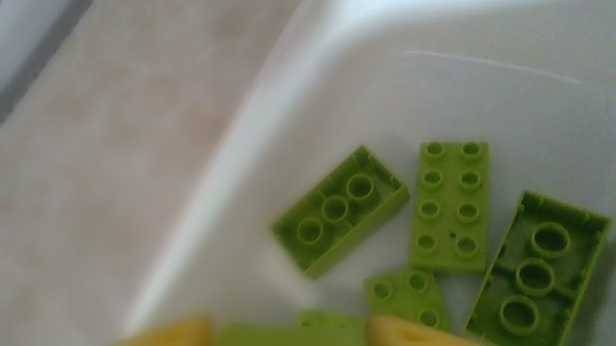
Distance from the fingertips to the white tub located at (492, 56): 18.1 cm.
